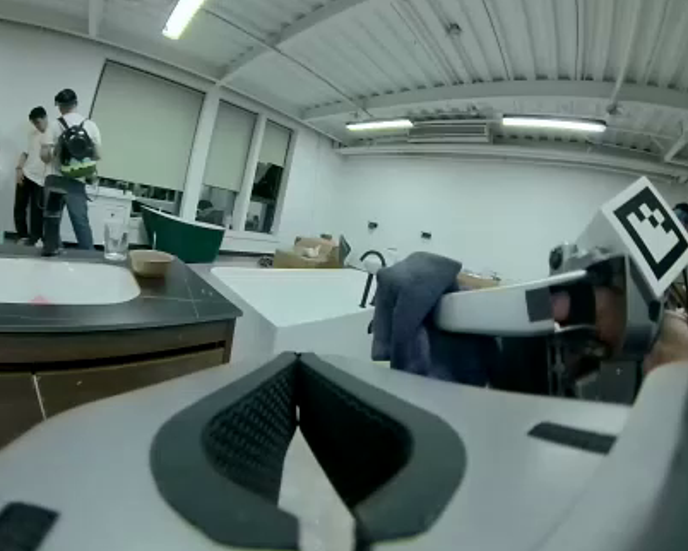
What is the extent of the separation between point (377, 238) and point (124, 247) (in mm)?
4861

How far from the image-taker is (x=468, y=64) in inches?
84.11

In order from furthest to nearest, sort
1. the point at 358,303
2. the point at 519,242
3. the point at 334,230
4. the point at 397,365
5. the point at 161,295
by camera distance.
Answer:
the point at 334,230 > the point at 519,242 > the point at 358,303 > the point at 161,295 > the point at 397,365

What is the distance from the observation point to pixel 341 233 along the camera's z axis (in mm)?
5675

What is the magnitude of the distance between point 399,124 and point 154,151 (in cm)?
361.0

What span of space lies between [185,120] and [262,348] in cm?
381.9

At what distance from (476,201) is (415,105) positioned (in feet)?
6.221

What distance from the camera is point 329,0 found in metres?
1.508

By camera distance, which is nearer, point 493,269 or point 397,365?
point 397,365

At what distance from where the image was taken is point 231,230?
4197 mm

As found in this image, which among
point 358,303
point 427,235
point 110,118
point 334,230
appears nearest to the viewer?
point 358,303

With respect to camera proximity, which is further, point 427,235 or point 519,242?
point 427,235

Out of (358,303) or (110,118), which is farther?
(110,118)

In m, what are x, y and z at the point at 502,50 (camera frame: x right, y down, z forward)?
(1.639, -2.017, 1.782)

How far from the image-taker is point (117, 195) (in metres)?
2.172

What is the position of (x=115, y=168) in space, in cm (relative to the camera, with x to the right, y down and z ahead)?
(-304.1, -136.3, 242.1)

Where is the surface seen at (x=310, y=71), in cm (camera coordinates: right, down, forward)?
(-30.4, -239.5, 244.7)

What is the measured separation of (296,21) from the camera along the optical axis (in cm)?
179.0

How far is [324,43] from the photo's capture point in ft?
7.055

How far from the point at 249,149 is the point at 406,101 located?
2.710m

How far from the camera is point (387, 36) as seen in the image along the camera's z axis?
194.8 centimetres

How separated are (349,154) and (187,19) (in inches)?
170.73

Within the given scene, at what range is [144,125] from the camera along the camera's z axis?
251.4 cm
